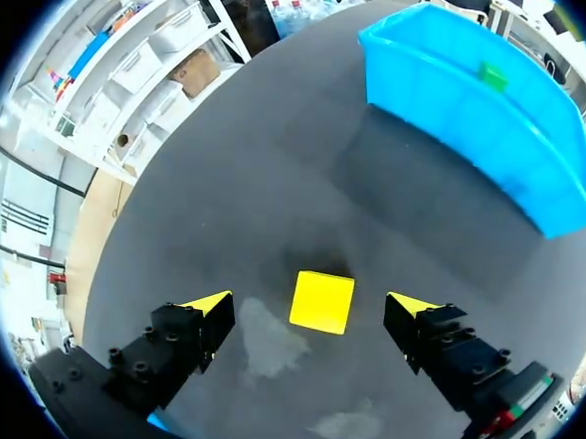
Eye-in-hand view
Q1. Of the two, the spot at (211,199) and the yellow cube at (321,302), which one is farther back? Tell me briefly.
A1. The spot at (211,199) is the farther one.

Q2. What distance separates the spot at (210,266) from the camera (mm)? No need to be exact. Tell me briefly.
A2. The spot at (210,266) sits about 160 mm away.

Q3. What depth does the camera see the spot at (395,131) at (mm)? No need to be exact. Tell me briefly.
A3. I'd estimate 148 mm.

